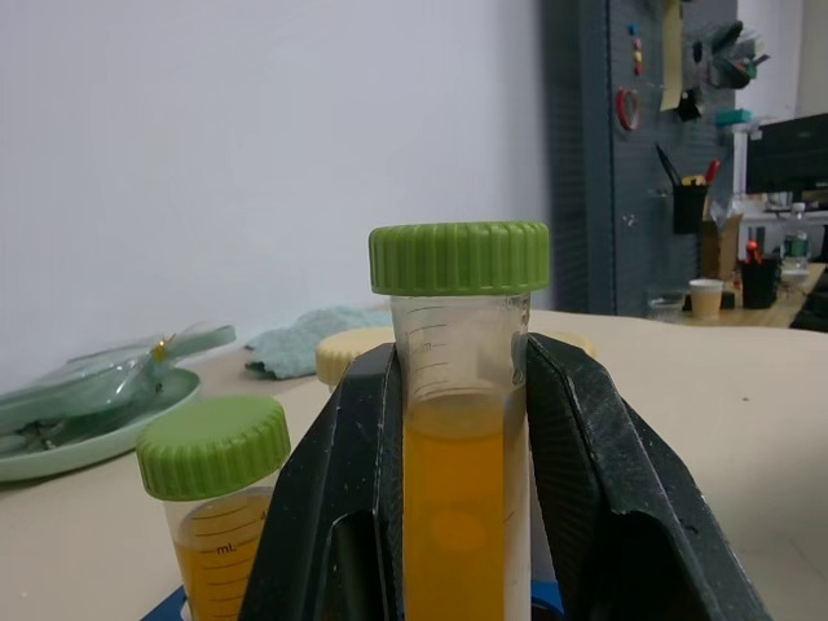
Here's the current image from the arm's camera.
The matt green cap @ 211,446 sits 0.11 m from the camera.
The width across the matt green cap @ 211,446 works out to 0.03 m.
